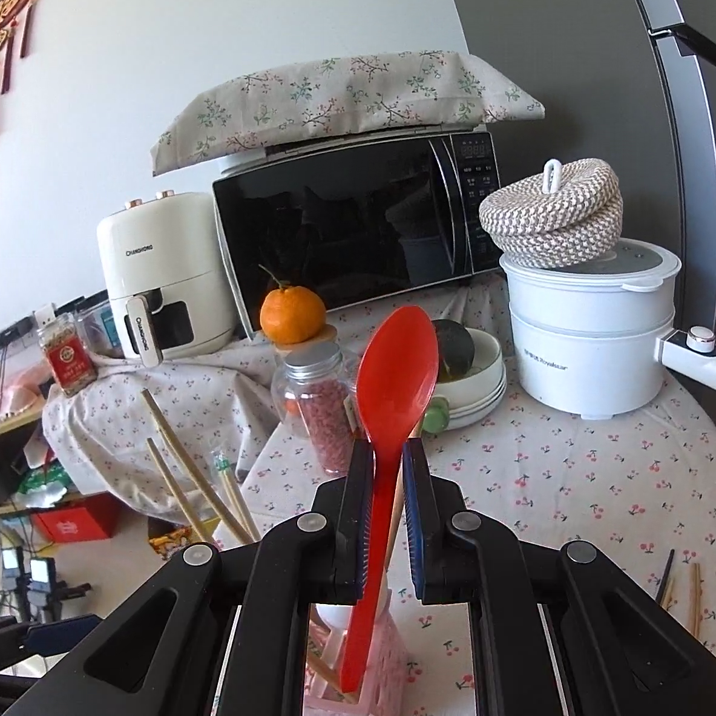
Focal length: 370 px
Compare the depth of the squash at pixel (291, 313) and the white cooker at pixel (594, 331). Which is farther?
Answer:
The squash, by depth.
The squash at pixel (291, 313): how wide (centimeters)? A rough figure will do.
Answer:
About 8 cm across.
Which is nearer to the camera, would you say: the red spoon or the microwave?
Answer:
The red spoon, it seems.
